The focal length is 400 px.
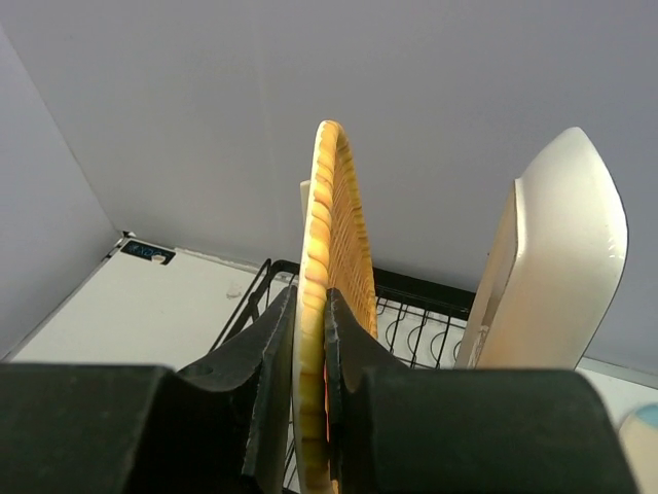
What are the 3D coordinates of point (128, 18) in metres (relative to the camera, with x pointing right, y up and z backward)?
(-0.250, 0.291, -0.493)

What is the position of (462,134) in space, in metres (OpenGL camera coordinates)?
(0.154, 0.138, -0.466)

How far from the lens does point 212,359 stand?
0.082m

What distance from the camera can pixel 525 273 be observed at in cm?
17.8

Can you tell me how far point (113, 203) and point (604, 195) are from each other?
2.656 ft

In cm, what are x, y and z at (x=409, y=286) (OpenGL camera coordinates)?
(13.2, -5.5, -66.4)

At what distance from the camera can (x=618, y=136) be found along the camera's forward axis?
409mm

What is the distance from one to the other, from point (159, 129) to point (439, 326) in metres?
0.532

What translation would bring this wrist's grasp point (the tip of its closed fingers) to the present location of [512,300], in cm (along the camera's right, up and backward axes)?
(9.1, -0.5, -3.6)

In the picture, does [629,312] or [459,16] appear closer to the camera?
[459,16]

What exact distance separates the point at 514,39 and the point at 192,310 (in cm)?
59.2

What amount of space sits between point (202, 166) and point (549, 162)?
1.757 feet

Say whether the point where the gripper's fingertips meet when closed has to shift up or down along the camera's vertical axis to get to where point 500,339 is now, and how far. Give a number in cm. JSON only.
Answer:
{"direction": "down", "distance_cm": 2.5}

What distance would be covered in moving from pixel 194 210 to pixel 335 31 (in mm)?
412

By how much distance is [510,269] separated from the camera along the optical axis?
0.624 feet

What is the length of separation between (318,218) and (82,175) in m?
0.748

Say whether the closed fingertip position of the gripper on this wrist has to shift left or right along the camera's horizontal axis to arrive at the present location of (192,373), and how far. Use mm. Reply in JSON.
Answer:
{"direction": "left", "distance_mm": 18}

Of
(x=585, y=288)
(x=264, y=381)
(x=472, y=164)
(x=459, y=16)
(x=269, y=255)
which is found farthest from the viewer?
(x=269, y=255)

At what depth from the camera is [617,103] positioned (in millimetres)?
390

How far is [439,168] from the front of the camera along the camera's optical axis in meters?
0.508

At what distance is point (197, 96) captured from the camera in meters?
0.545

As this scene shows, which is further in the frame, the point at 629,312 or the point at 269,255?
the point at 269,255

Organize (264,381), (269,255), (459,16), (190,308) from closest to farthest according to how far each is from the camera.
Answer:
(264,381) < (459,16) < (190,308) < (269,255)

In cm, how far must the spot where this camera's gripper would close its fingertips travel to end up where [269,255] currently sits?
60.4

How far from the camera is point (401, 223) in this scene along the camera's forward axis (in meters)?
0.593

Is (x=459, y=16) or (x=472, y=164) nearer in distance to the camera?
(x=459, y=16)

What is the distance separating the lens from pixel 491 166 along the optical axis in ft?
1.580
